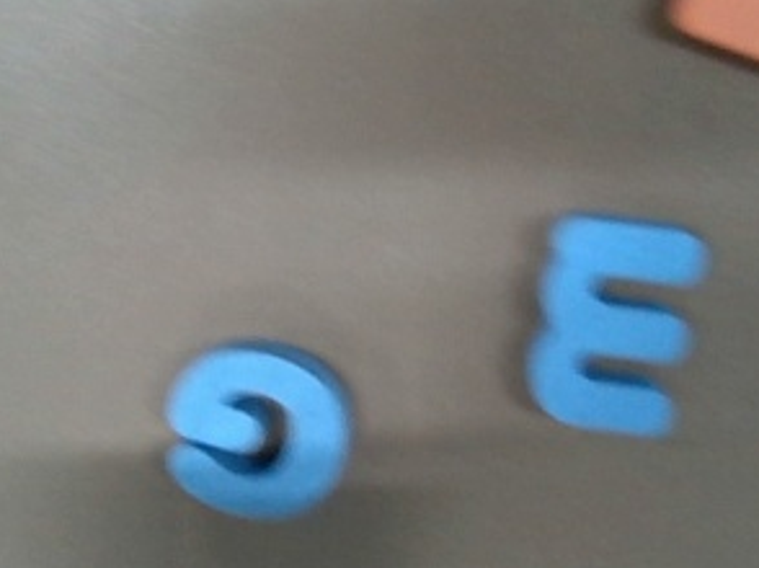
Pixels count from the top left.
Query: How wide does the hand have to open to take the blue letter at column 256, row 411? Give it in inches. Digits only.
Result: 1.2
